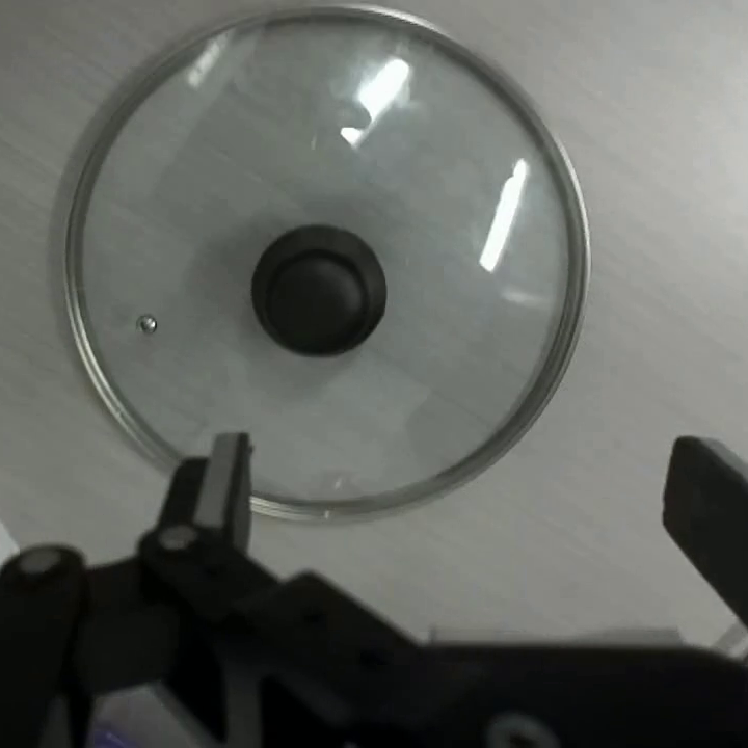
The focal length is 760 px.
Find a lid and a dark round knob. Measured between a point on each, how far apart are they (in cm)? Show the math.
Lid: pixel (326, 240), depth ≈ 32.3 cm
Dark round knob: pixel (317, 284), depth ≈ 31.9 cm
Offset in the image plane ≈ 1.9 cm
Depth offset = 32.3 − 31.9 = 0.4 cm
Total distance = √(offset in the image plane² + depth offset²) = √(1.9² + 0.4²) = 1.9 cm
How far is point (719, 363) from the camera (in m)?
0.374
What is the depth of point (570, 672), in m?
0.093
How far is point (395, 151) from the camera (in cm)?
35.4
